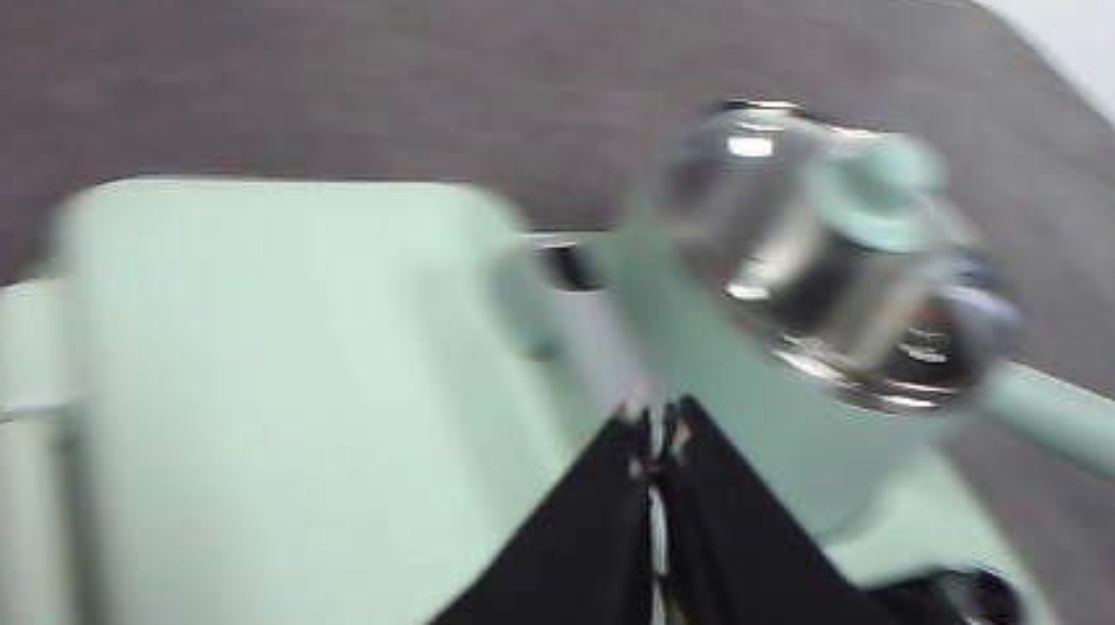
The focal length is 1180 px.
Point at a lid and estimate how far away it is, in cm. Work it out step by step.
Pixel: (821, 230)
Endpoints: (711, 113), (978, 380)
Apparent size = sqrt((978 - 711)^2 + (380 - 113)^2) = 378 px
Real size ≈ 14.7 cm
Depth = focal length * real size / apparent size = 1180 * 14.7 / 378 = 45.9 cm
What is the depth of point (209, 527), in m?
0.316
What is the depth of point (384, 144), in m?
0.613
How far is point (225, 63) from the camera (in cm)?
60.5
